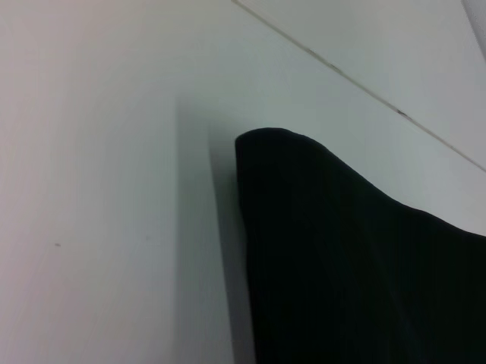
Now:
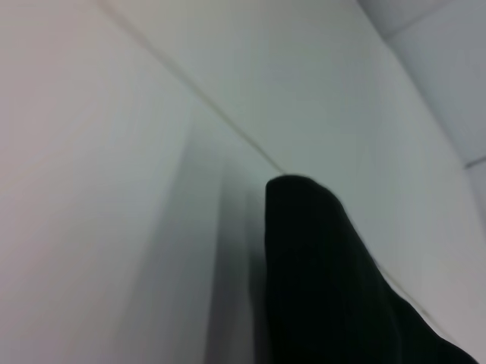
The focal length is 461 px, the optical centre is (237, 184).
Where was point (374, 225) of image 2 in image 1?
[334, 31]
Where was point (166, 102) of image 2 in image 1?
out of view
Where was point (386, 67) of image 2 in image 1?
out of view
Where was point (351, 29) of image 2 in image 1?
out of view
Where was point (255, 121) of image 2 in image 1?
out of view
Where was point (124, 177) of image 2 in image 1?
out of view
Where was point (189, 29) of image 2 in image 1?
out of view
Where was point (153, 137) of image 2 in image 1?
out of view
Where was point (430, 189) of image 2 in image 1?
out of view
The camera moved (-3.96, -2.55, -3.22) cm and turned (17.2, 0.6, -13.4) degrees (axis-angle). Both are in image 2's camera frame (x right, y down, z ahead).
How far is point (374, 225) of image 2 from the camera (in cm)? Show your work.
In image 1: (334, 31)
Lens distortion: small
With the camera's turn undone = (334, 31) rotated by (-17.2, -0.6, 13.4) degrees = (340, 198)
Shift in x = 340 − 374 = -34 px
Pixels from centre = 340 − 237 = 103 px
Depth = (focal length × move right − pixels from centre × move ahead) / shift = (461 × (-3.96) − 103 × (-3.22)) / (-34) = (-1825.56 − (-331.66)) / (-34) = -1493.9 / (-34) = 43.9 cm
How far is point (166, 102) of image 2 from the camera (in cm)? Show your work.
In image 1: out of view, so can't triangulate
Depth ≈ 24.6 cm
